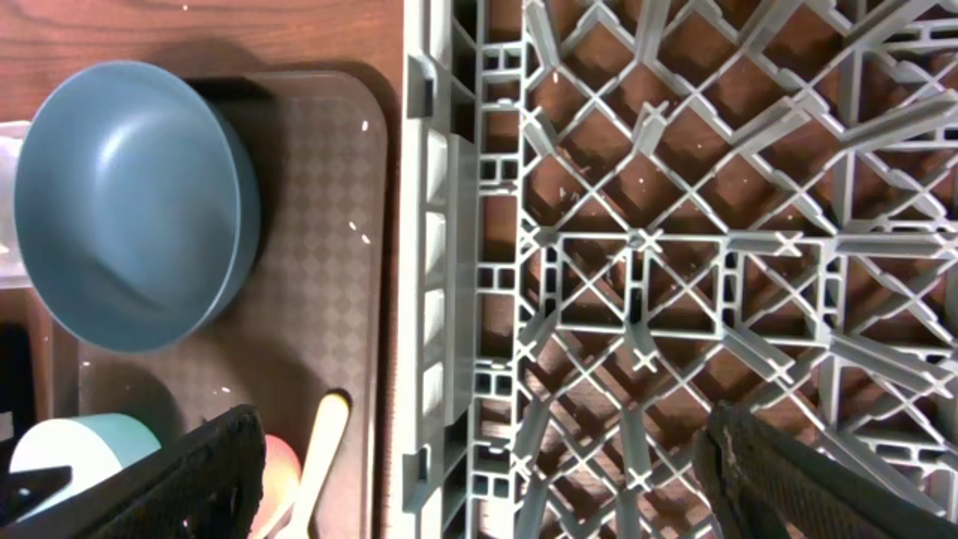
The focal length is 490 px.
**Question:** Along the gripper's pointing direction, would the bowl near x=138, y=196 lie beyond a 40 cm advance? Reply YES or NO.
**Answer:** NO.

**Question:** Give the horizontal offset in the image from the fingertips to the bowl near x=138, y=196. (in centimeters)
**Answer:** I'd say 26.9 cm to the left.

